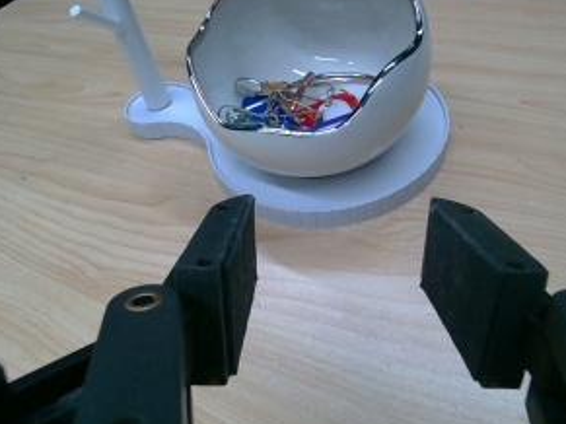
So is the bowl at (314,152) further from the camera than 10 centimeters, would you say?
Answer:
yes
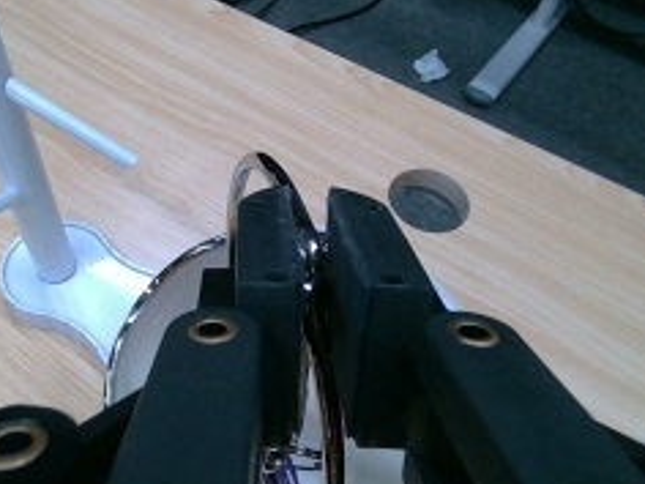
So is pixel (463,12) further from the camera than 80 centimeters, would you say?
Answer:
yes
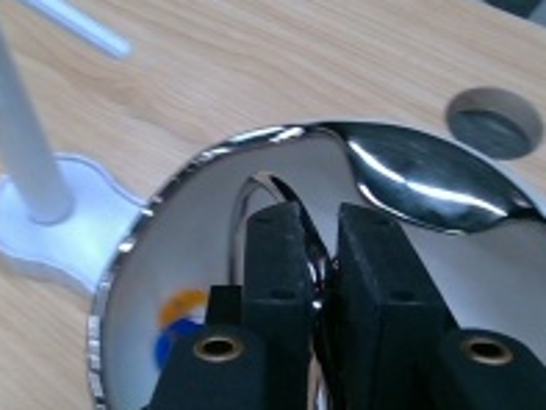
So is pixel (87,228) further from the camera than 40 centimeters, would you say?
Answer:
no
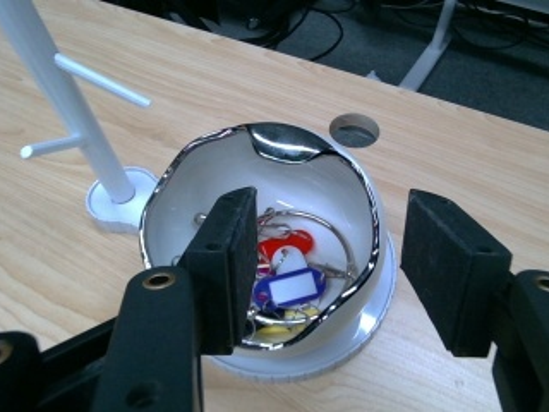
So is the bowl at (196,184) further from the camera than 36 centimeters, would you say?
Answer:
no
